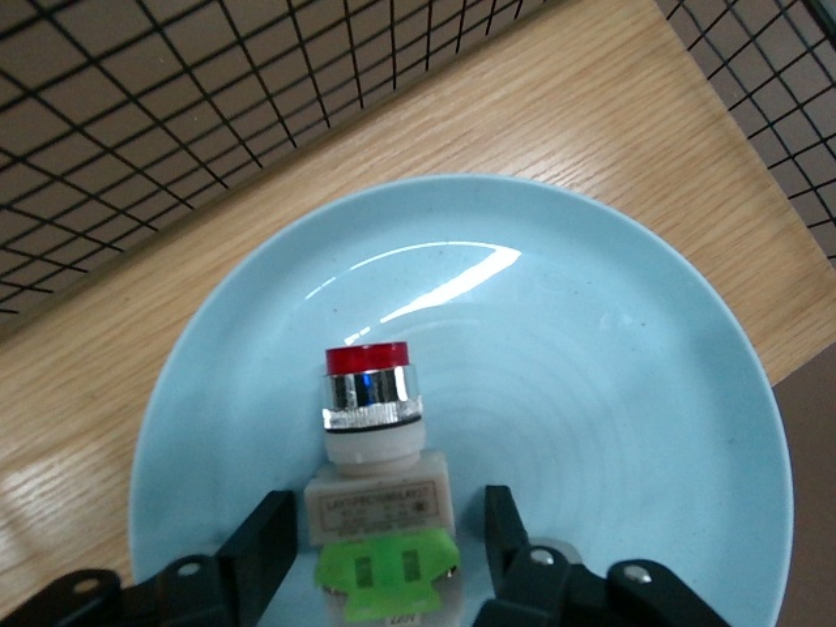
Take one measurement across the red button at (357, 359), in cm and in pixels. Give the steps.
True span: about 2.3 cm
Edge pixels: (326, 363), (407, 353)
Span in the image = sqrt((407 - 326)^2 + (363 - 353)^2) = 82 px
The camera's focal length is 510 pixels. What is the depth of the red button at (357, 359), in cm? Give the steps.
Distance from the camera = focal length * true span / span in the image = 510 * 2.3 / 82 = 14.3 cm
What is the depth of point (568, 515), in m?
0.156
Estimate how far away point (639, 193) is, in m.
0.170
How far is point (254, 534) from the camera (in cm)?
12.9
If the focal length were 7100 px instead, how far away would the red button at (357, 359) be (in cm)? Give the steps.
Distance from the camera = focal length * true span / span in the image = 7100 * 2.3 / 82 = 199.1 cm
